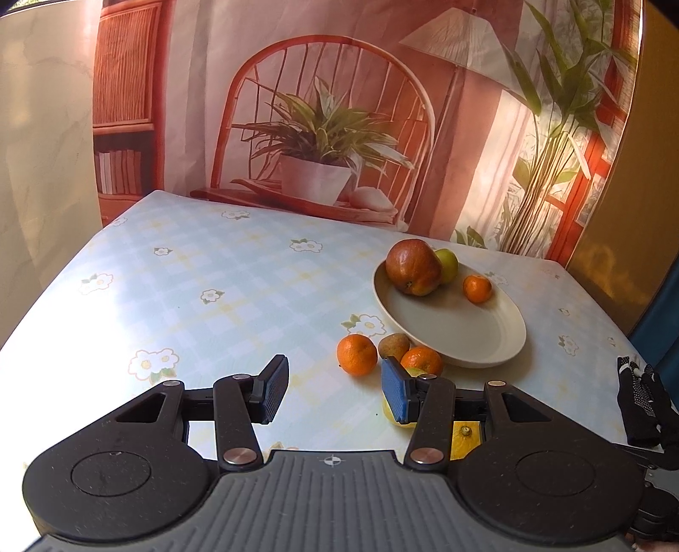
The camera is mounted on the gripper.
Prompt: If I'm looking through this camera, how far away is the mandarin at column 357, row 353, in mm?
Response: 252

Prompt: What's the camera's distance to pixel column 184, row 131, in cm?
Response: 52.2

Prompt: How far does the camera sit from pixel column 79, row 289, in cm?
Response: 27.4

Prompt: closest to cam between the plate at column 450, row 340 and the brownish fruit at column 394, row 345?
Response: brownish fruit

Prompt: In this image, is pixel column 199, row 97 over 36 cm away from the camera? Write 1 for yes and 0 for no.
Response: 1

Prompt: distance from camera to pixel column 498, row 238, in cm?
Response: 68.0

